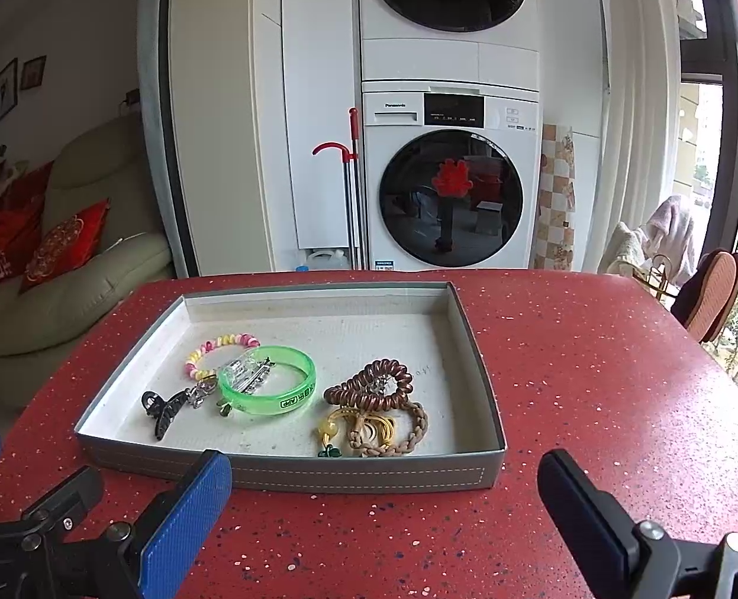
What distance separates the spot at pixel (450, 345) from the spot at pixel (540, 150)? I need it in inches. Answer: I get 43.3 in.
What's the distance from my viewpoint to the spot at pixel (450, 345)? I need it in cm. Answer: Close to 31.5 cm.
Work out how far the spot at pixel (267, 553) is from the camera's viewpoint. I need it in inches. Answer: Roughly 6.1 in from the viewpoint.
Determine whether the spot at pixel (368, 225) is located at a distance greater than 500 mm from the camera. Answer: Yep
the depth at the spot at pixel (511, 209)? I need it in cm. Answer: I'd say 120.1 cm.
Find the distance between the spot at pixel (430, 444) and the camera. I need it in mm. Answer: It's about 218 mm away.
